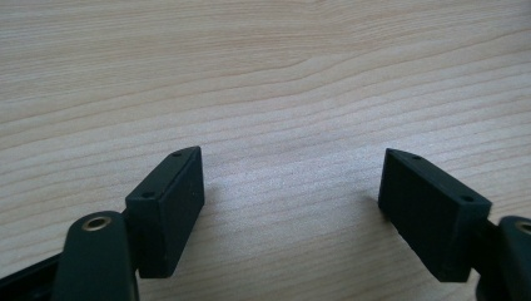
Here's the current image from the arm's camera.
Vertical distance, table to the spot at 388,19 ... 0.0 inches.
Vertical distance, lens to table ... 4.2 inches.
